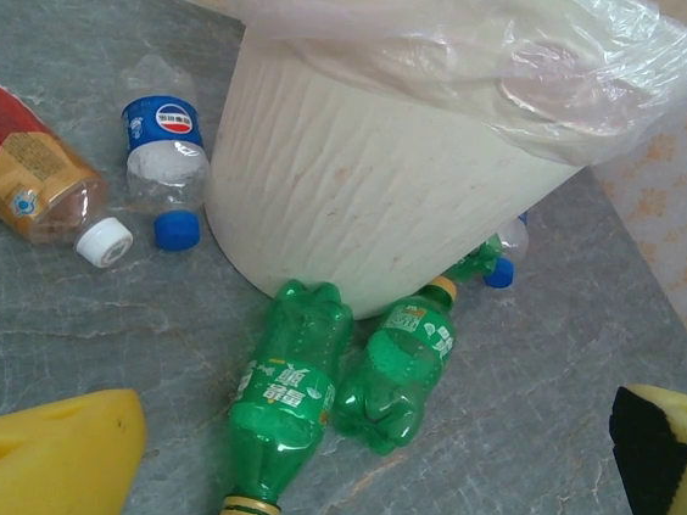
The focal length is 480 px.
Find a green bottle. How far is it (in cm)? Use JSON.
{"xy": [380, 401], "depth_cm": 31.2}
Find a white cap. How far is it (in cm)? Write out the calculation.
Location: (107, 240)
Endpoints: (88, 259), (122, 224)
Apparent size = √((122 − 88)² + (259 − 224)²) = 49 px
True size ≈ 2.9 cm
Distance from the camera = focal length × true size ÷ apparent size = 480 × 2.9 ÷ 49 = 28.4 cm
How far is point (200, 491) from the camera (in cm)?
27.9
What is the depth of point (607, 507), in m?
0.422
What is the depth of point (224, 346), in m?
0.337
